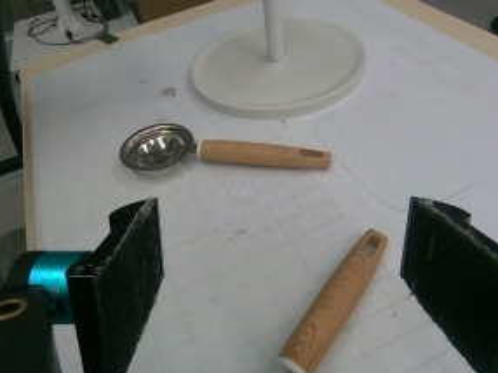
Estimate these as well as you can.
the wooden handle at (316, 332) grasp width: 21 mm
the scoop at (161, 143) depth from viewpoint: 382 mm
